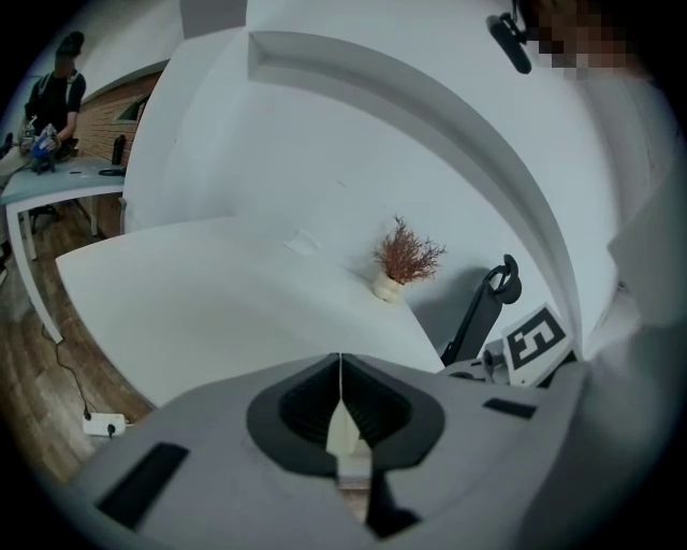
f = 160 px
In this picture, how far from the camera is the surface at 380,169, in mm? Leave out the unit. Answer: 509
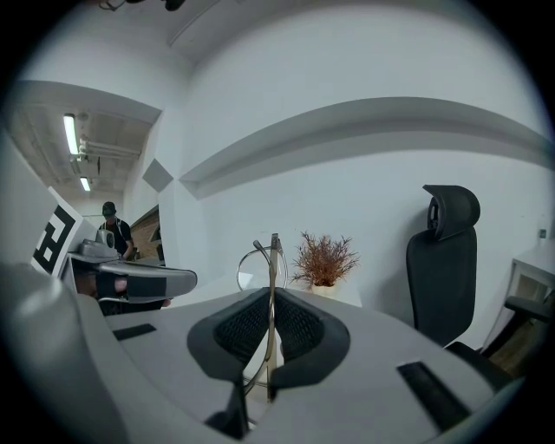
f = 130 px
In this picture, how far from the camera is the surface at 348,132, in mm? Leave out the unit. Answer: 467
